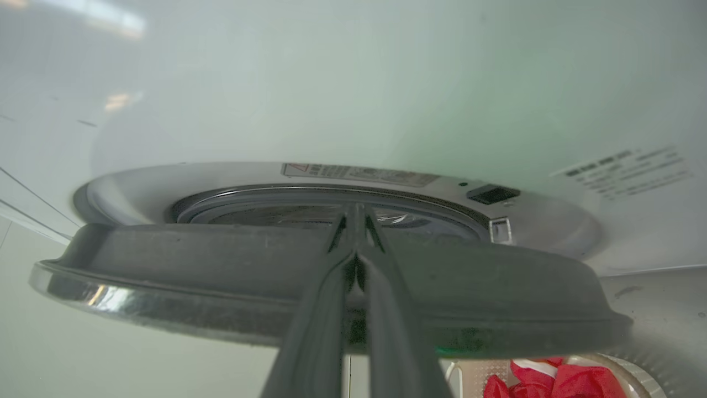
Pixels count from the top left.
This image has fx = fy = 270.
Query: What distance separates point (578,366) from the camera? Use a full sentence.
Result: From the lens, point (578,366) is about 40.8 cm away.
